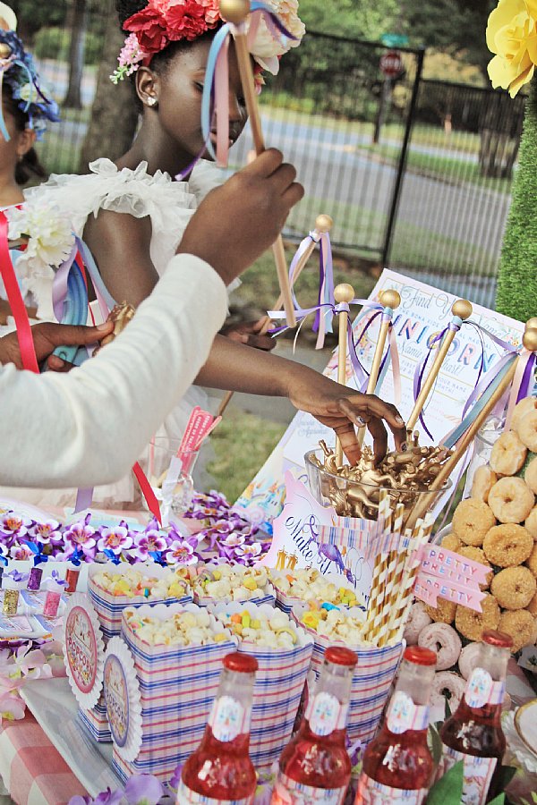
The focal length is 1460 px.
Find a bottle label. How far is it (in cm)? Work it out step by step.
Position in the image: (228, 719)
Opposite edges: (226, 696), (230, 740)
Apparent size = √((230 - 226)² + (740 - 696)²) = 44 px
True size ≈ 3.3 cm
Distance = focal length × true size / apparent size = 1460 × 3.3 / 44 = 109.5 cm
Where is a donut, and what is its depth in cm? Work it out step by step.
Position in the image: (441, 644)
Opposite edges: (429, 624), (455, 663)
Apparent size = √((455 - 429)² + (663 - 624)²) = 47 px
True size ≈ 4.8 cm
Distance = focal length × true size / apparent size = 1460 × 4.8 / 47 = 149.1 cm
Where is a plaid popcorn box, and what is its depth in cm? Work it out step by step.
Position in the image: (172, 693)
Opposite edges: (156, 775), (190, 604)
Apparent size = √((190 - 156)² + (775 - 604)²) = 174 px
True size ≈ 15.1 cm
Distance = focal length × true size / apparent size = 1460 × 15.1 / 174 = 126.7 cm
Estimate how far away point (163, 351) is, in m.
1.120
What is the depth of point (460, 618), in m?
1.521
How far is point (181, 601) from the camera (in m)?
1.343
